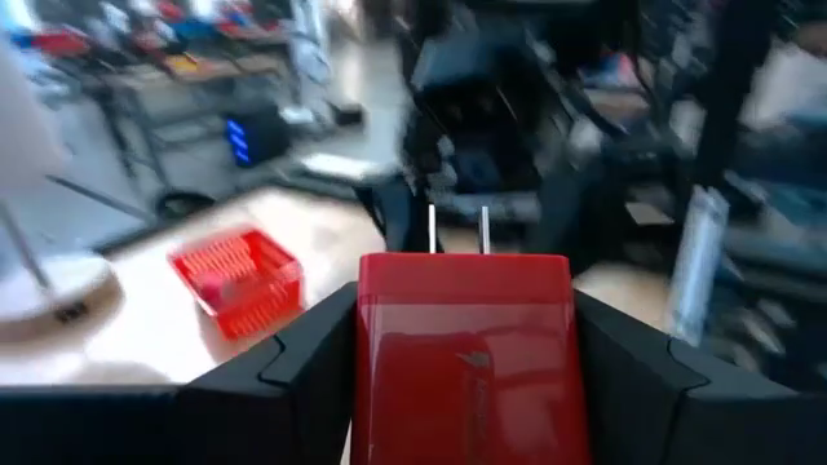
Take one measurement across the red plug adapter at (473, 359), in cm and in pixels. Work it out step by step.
Physical size ~ 4.3 cm
Edges: (357, 359), (578, 359)
Size in the image = 578 - 357 = 221 px
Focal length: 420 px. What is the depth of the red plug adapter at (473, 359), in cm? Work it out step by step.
Distance = focal length * physical size / size in the image = 420 * 4.3 / 221 = 8.2 cm
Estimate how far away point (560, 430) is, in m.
0.077
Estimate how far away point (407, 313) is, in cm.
8.2
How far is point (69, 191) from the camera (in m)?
3.260
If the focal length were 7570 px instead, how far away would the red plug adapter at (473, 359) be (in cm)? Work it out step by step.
Distance = focal length * physical size / size in the image = 7570 * 4.3 / 221 = 147.3 cm
